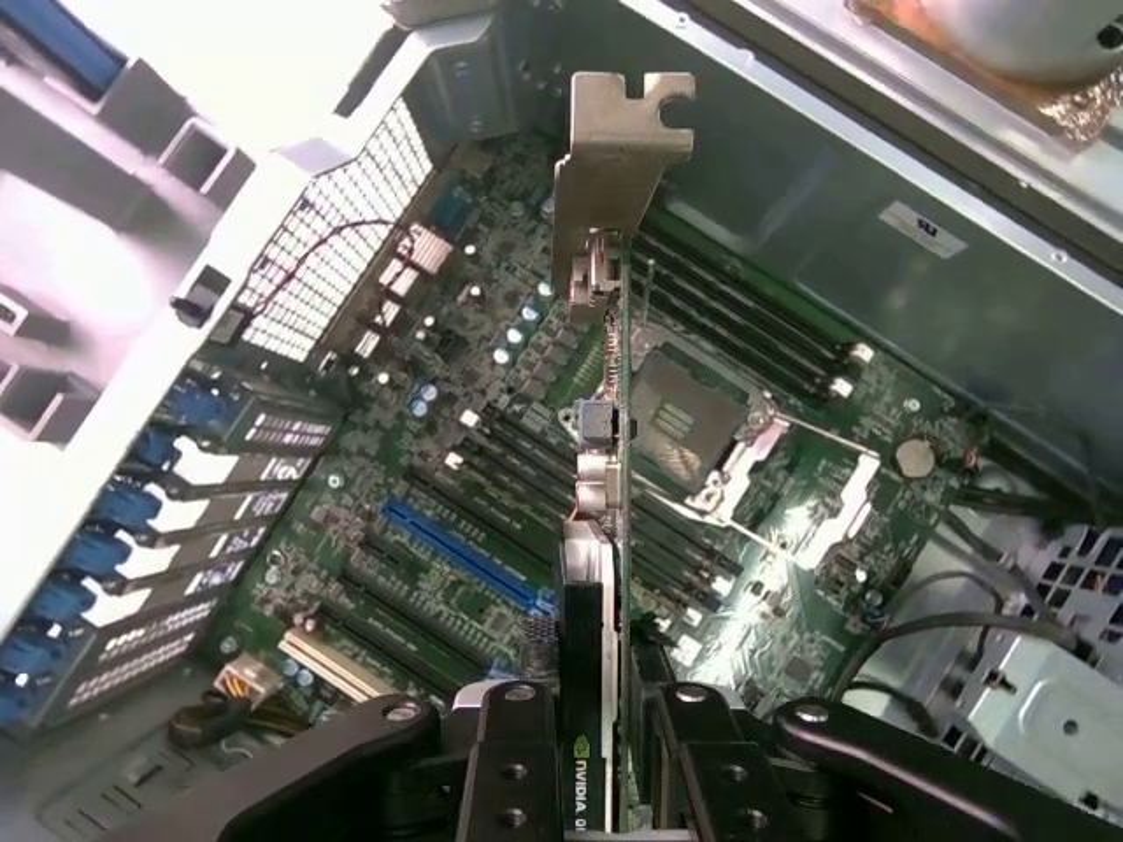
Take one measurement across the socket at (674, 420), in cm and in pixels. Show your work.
Physical size ~ 4.6 cm
Opposite edges: (649, 456), (701, 383)
Size in pixels = sqrt((701 - 649)**2 + (456 - 383)**2) = 90 px
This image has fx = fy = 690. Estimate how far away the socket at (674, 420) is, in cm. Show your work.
Distance from the camera = focal length * physical size / size in pixels = 690 * 4.6 / 90 = 35.3 cm
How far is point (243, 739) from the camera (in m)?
0.311
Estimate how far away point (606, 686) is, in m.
0.131
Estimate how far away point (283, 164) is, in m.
0.212
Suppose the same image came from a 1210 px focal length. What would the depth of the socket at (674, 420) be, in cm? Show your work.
Distance from the camera = focal length * physical size / size in pixels = 1210 * 4.6 / 90 = 61.8 cm
